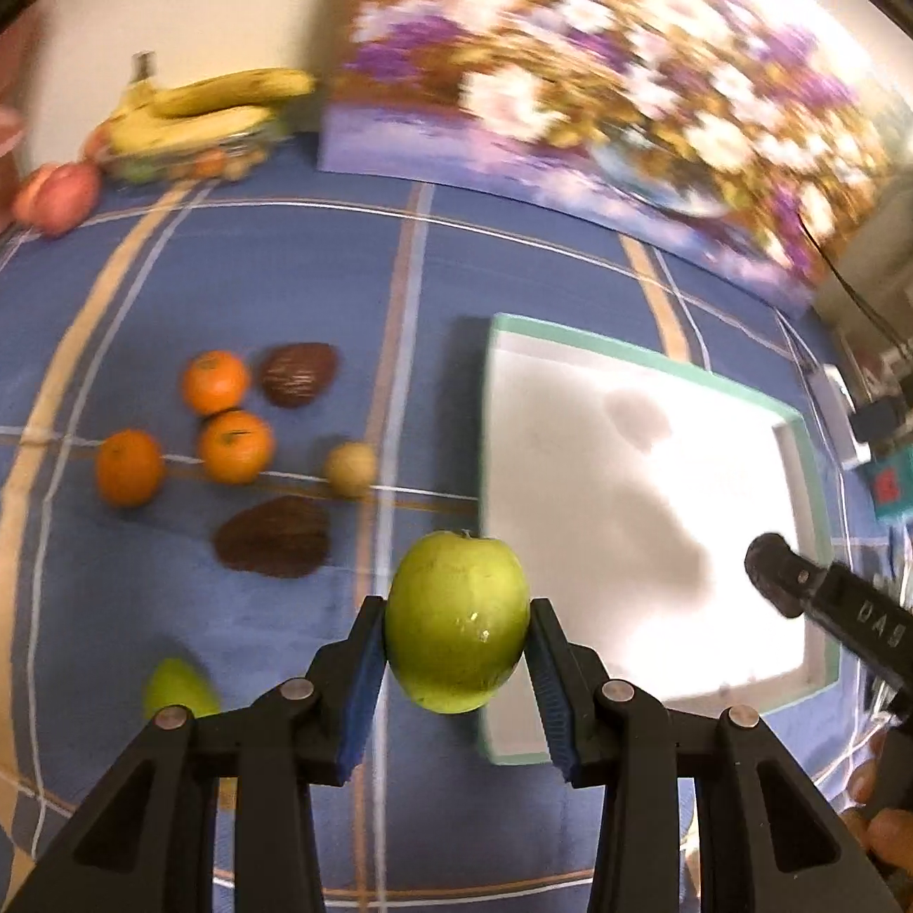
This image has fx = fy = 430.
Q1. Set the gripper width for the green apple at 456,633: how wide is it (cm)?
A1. It's about 3.6 centimeters across.

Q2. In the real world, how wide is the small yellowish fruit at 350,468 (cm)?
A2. roughly 2.6 centimeters

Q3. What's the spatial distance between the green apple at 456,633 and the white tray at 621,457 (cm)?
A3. Close to 20.3 centimeters.

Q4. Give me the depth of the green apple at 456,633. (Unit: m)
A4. About 0.095 meters from the camera.

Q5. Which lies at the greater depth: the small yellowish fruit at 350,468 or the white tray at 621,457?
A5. Looks like the white tray.

